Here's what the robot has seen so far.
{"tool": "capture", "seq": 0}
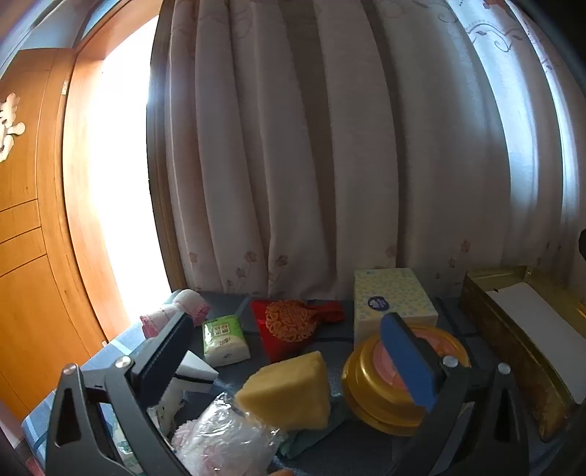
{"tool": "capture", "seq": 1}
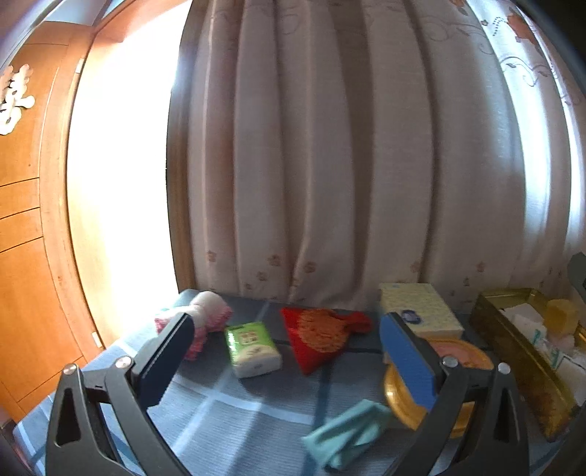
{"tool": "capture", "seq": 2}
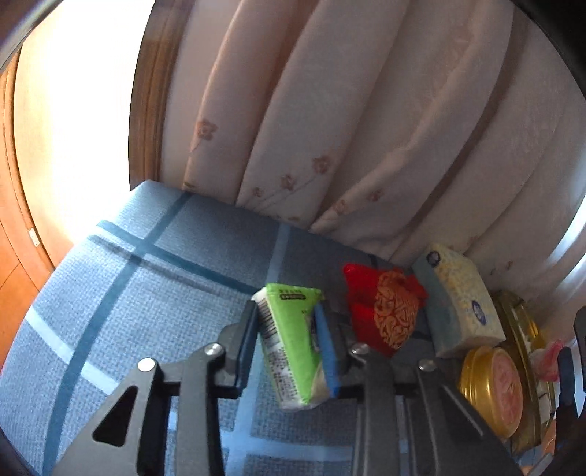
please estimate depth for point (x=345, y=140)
17.8 cm.

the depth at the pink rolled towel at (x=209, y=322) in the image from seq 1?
It's 25.7 cm away.

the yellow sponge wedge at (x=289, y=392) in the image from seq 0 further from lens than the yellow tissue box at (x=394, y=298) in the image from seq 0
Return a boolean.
false

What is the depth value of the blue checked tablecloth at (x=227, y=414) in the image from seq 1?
Maybe 15.9 cm.

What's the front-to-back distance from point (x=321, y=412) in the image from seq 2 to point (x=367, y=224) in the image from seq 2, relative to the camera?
Estimated 12.1 cm.

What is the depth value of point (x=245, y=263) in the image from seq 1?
Approximately 34.9 cm.

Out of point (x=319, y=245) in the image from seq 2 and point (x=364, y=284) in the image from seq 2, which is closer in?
I'd say point (x=364, y=284) in the image from seq 2.

